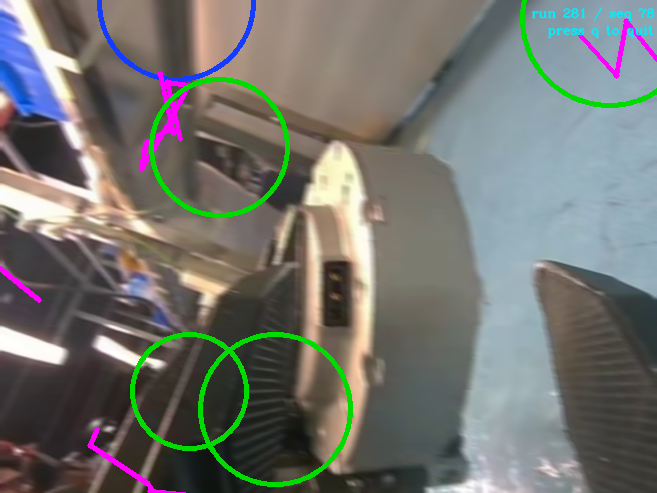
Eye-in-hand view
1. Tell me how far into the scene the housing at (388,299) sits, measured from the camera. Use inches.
3.6 inches.
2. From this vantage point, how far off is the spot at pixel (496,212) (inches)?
16.0 inches.
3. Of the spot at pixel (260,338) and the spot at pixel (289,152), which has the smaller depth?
The spot at pixel (260,338).
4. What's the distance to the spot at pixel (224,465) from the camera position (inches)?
2.5 inches.
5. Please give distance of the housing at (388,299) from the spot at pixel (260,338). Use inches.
1.0 inches.
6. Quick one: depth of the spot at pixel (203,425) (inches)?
2.5 inches.
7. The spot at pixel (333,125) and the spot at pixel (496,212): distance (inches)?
25.4 inches.
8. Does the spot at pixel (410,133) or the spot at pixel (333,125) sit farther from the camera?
The spot at pixel (333,125).
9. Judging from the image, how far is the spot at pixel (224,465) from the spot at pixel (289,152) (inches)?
42.0 inches.
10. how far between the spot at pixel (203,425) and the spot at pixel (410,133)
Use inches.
33.3 inches.
